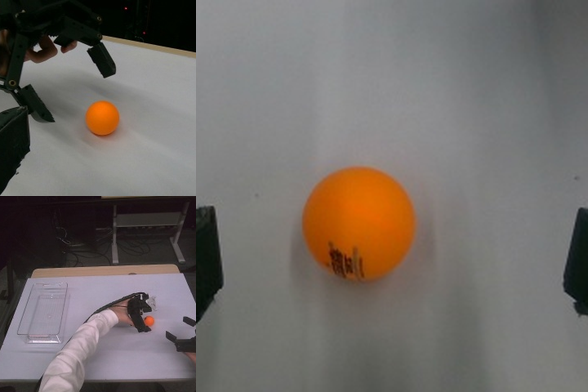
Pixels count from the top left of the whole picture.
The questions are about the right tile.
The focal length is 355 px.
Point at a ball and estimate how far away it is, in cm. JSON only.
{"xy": [358, 222], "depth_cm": 11.3}
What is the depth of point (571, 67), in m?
0.16
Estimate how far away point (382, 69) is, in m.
0.17
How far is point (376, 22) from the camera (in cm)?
18.2
